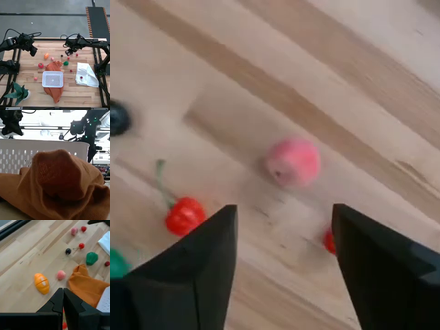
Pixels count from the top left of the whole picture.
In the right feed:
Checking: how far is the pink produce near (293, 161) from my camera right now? 7.9 inches
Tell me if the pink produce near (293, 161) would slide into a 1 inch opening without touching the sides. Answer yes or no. No
